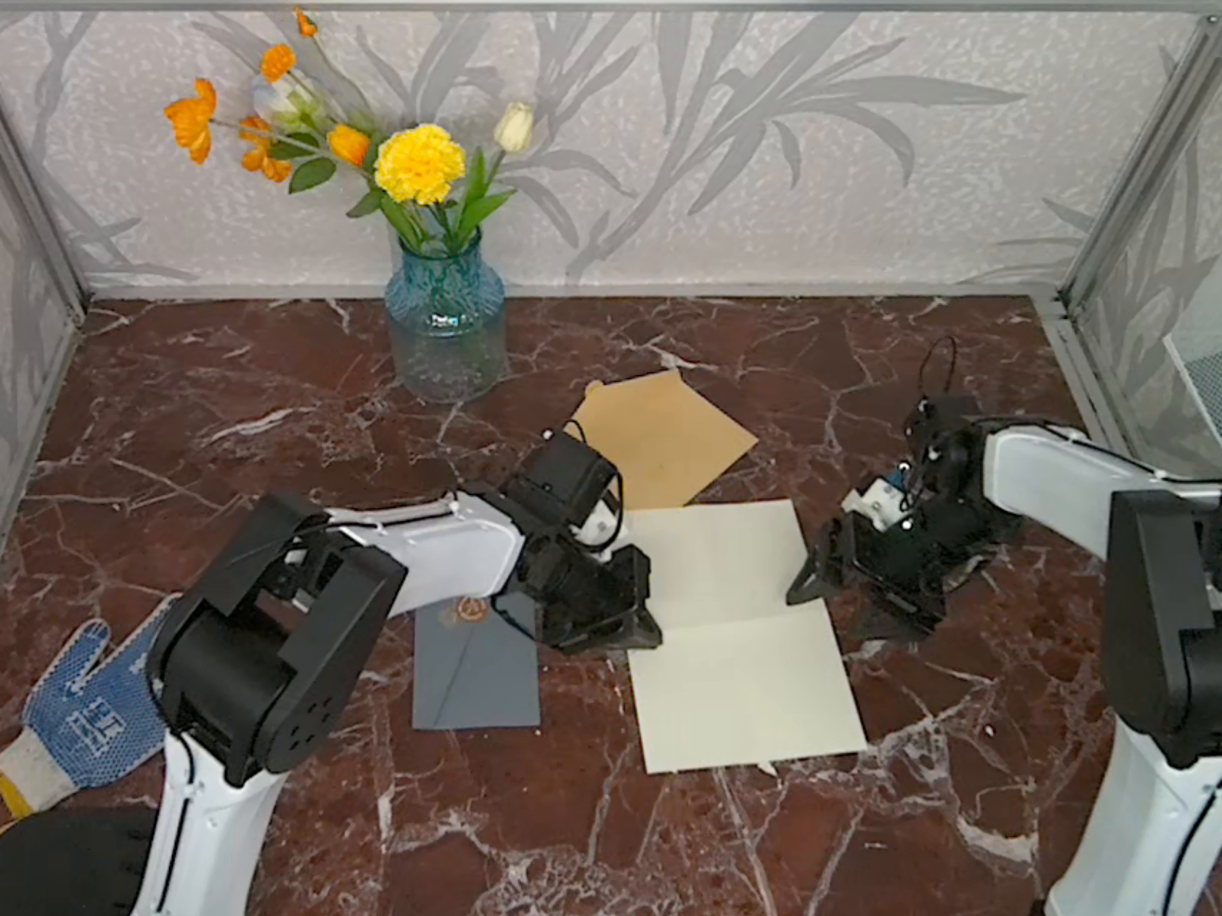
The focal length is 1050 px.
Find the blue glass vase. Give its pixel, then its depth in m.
(447, 311), 1.051 m
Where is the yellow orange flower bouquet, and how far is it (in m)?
(294, 123), 1.030 m
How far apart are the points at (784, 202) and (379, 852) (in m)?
0.788
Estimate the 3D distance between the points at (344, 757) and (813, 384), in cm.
62.2
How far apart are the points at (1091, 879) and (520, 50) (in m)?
0.827
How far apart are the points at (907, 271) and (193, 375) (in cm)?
84.2
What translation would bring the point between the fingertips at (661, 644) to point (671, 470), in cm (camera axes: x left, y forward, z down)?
-2.6, 12.9, -14.6
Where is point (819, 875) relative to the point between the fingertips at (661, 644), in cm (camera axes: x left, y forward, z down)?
-10.9, -11.6, 15.2
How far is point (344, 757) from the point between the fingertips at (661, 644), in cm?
29.2
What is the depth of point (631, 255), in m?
1.238
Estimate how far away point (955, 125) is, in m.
1.113
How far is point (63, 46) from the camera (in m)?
1.026
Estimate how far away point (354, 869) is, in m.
0.832
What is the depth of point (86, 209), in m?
1.179
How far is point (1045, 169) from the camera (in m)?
1.151
